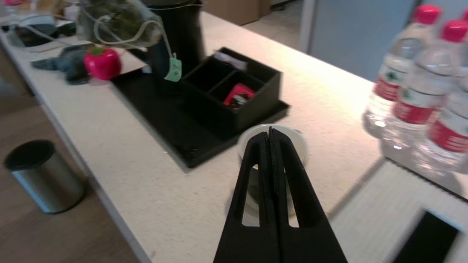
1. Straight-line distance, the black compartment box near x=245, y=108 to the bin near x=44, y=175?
49.8 inches
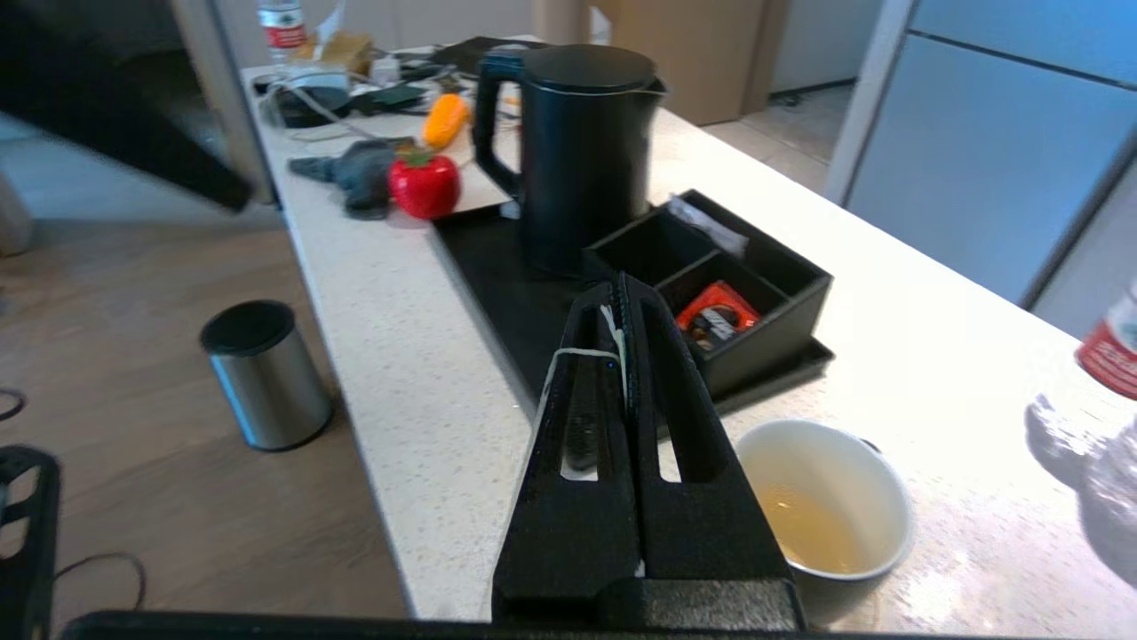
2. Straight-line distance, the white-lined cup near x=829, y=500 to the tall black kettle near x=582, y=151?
13.4 inches
